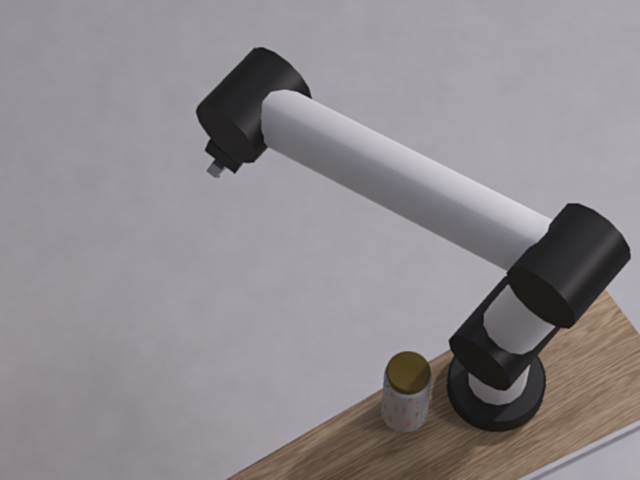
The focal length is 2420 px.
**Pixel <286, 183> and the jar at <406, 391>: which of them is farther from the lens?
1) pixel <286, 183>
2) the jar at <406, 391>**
1

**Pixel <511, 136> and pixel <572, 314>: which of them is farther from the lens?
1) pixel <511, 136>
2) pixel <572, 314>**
1

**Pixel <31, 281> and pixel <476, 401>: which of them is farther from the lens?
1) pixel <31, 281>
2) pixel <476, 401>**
1

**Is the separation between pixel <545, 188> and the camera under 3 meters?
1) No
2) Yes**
1

